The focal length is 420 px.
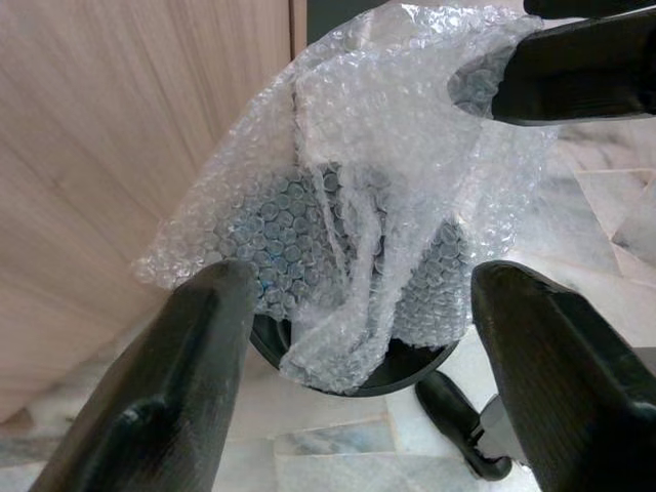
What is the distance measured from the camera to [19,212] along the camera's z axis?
1.097 ft

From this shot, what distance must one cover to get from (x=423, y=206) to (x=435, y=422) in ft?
1.90

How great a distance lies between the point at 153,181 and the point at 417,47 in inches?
12.97

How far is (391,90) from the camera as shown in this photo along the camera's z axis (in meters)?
0.18

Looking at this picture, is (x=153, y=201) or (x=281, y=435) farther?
(x=281, y=435)

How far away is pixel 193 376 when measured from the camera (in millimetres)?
61

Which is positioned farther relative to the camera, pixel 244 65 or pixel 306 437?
pixel 306 437

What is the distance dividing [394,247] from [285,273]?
72 mm

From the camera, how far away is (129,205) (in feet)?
1.38

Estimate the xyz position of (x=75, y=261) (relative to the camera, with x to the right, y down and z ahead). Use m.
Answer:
(-0.265, 0.014, 0.428)

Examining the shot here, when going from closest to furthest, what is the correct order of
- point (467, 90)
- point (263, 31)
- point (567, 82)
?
point (567, 82) → point (467, 90) → point (263, 31)

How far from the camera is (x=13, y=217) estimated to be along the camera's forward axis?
0.33 m

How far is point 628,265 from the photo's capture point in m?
0.85

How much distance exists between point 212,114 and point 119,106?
100 millimetres

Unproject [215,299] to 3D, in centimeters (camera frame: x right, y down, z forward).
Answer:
(-2.1, 0.9, 7.6)

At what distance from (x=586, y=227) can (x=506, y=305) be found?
0.94 meters

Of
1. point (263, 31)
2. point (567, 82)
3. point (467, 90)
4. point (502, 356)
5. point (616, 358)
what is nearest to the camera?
point (616, 358)

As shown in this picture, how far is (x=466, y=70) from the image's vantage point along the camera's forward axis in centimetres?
15.7

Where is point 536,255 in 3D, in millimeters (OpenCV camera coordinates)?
(408, 15, 839)

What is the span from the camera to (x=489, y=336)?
0.299 feet

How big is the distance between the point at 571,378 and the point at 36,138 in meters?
0.36

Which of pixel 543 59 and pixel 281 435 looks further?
pixel 281 435

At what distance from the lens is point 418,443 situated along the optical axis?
0.69 metres
